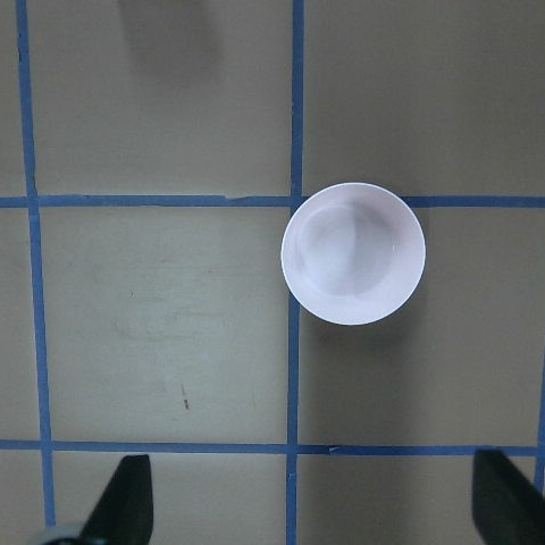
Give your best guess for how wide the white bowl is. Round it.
5 in
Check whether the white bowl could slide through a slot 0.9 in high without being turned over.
no
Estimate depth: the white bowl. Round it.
19 in
